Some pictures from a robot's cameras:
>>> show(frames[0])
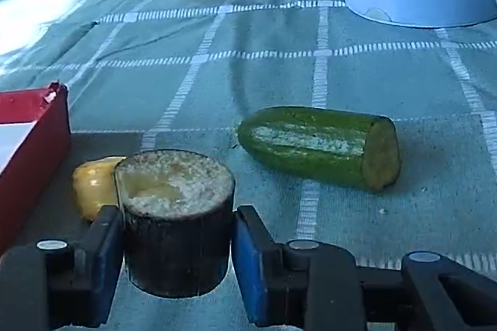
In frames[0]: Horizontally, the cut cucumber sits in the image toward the right.
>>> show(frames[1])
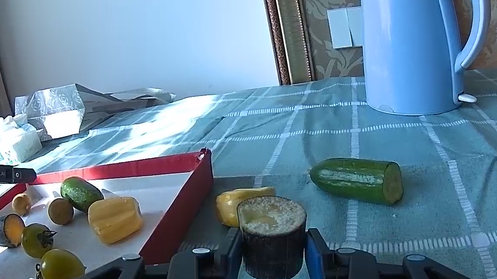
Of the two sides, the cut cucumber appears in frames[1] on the right.
